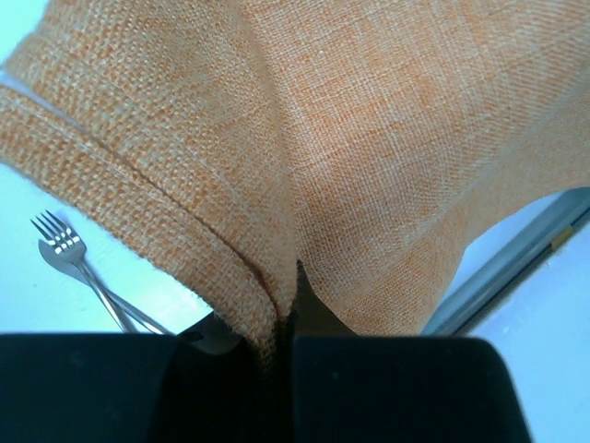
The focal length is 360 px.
how far the surface at <135, 274> from the surface at <516, 296>
No need to be exact. Tell me briefly. 0.43 metres or so.
how far the surface at <363, 42> from the silver metal fork at <58, 244>
No need to be exact. Tell me briefly. 0.36 metres or so.
how far the surface at <579, 235> from the surface at <143, 312>
No need to be exact. Tell me briefly. 0.51 metres or so.
how far the surface at <158, 315> from the surface at <464, 18>
No need to be exact. Tell me briefly. 0.37 metres or so.
Which one is less deep in the scene, the silver metal fork at <58, 244> or the surface at <363, 42>? Tell me briefly. The surface at <363, 42> sits closer.
What's the distance from my viewpoint to the surface at <516, 296>? No need to be exact. Tell me briefly. It's 0.42 metres away.
